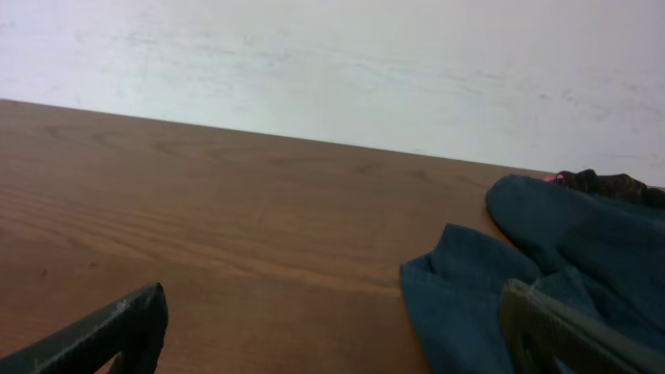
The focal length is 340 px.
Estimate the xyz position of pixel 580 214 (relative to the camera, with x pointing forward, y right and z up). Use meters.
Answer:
(0.388, 0.292, -0.034)

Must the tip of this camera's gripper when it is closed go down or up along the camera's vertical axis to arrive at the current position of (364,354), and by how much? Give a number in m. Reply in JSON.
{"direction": "down", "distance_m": 0.099}

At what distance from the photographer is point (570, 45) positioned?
481 millimetres

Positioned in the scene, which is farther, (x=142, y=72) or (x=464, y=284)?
(x=142, y=72)

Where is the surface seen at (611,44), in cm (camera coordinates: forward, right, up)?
(47.5, 40.1, 20.1)

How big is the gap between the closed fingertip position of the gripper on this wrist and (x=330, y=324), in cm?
20.8

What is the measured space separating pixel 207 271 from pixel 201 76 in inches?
14.86

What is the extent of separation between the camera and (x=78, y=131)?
0.564 metres

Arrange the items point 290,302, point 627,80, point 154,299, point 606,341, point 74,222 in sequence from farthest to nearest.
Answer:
point 627,80
point 74,222
point 290,302
point 154,299
point 606,341

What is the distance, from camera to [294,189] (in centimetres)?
46.5

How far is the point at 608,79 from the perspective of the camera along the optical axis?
497 mm

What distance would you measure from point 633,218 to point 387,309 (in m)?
0.295

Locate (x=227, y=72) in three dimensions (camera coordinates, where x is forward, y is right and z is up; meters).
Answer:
(0.560, -0.171, 0.189)

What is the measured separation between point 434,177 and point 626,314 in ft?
0.952

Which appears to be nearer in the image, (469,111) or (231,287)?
(231,287)

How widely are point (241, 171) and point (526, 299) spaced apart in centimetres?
45.2

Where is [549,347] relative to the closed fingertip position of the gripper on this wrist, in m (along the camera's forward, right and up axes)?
(-0.022, 0.048, 0.000)

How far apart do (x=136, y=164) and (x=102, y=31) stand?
0.257m

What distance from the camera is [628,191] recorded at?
0.465 metres

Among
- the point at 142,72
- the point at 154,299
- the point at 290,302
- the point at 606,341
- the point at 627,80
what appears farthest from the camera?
the point at 142,72

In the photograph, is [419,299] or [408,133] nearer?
[419,299]

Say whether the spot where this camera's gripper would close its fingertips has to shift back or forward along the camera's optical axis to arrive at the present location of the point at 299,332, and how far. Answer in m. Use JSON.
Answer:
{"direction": "forward", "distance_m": 0.181}

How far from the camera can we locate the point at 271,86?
0.562 metres

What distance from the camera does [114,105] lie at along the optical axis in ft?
2.034

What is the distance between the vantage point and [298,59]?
0.535 m

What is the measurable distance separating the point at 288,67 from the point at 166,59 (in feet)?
0.688

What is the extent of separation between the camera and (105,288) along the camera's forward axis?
29.6 cm
